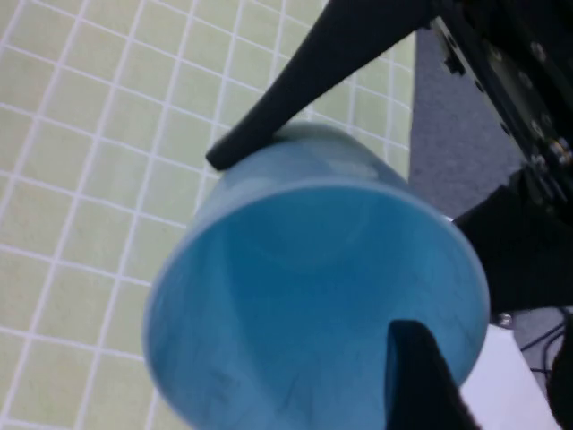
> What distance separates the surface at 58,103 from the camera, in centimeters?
35.2 cm.
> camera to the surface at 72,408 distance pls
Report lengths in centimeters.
29.4 cm.
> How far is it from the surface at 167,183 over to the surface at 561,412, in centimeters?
29.1 cm.
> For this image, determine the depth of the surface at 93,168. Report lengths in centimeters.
34.6 cm.
